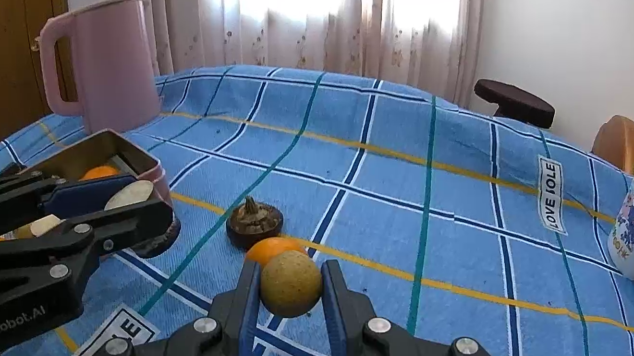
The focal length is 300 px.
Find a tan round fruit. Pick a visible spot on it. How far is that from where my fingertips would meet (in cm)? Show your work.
Where the fingertips would meet: at (290, 273), depth ≈ 12.9 cm
Tan round fruit: at (291, 278), depth ≈ 10.7 cm
Forward = object depth - fingertip depth = 10.7 - 12.9 = -2.2 cm
Right of the fingertips ≈ 0.0 cm
Down from the fingertips ≈ -0.4 cm
Distance = √(forward² + right² + down²) = √((-2.2)² + 0.0² + (-0.4)²) = 2.2 cm
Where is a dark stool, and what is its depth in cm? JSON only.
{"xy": [515, 103], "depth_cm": 136.1}
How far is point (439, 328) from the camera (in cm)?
14.7
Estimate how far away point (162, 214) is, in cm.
13.1
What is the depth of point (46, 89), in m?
0.311
